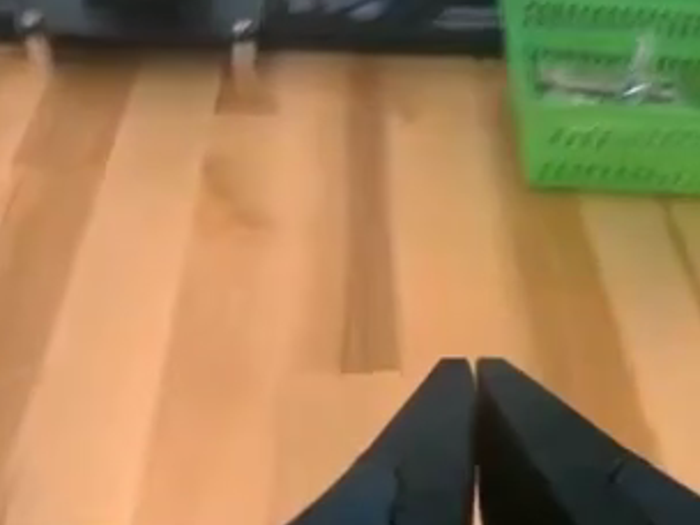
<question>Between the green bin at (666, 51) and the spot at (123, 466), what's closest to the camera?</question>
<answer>The spot at (123, 466)</answer>
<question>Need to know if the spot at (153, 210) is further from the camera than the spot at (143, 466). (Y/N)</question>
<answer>Y</answer>
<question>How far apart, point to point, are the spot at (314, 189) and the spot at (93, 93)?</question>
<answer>Around 13.8 centimetres</answer>
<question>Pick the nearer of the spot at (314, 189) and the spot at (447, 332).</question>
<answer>The spot at (447, 332)</answer>
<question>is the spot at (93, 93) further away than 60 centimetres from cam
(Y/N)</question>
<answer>N</answer>
